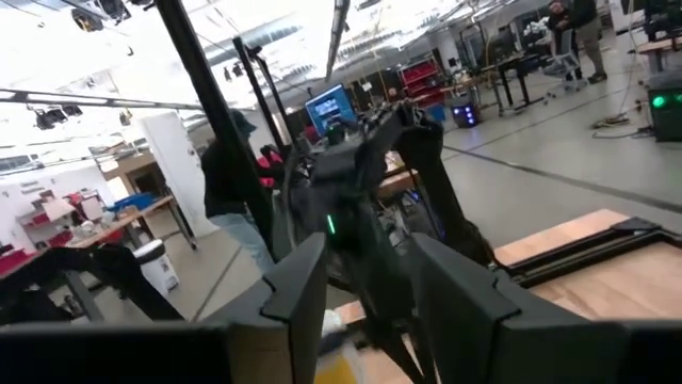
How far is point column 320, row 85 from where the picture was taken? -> 551.4 centimetres
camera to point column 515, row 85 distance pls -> 580.9 centimetres
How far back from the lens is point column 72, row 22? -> 314.4 centimetres
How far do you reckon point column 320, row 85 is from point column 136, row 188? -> 332.9 centimetres
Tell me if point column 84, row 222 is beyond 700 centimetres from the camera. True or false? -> False
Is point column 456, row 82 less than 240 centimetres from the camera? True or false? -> False
